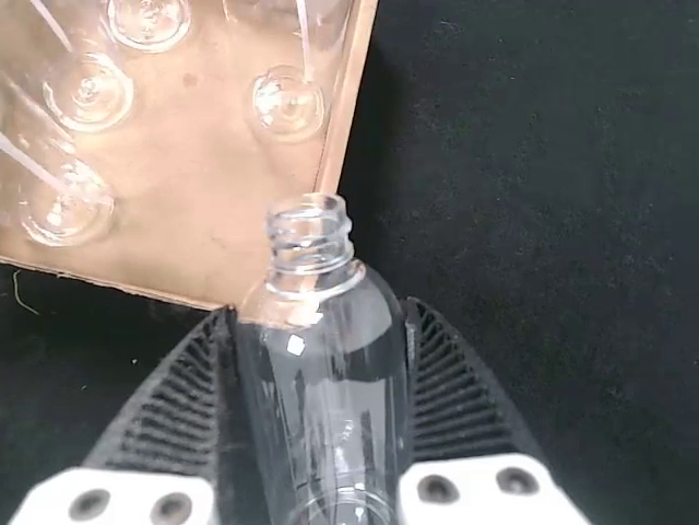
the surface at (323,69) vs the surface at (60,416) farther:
the surface at (323,69)
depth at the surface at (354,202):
23.6 centimeters
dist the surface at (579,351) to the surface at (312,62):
18.8 centimeters
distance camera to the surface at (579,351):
23.4 centimeters
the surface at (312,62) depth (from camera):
24.3 centimeters
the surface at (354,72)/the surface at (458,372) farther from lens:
the surface at (354,72)
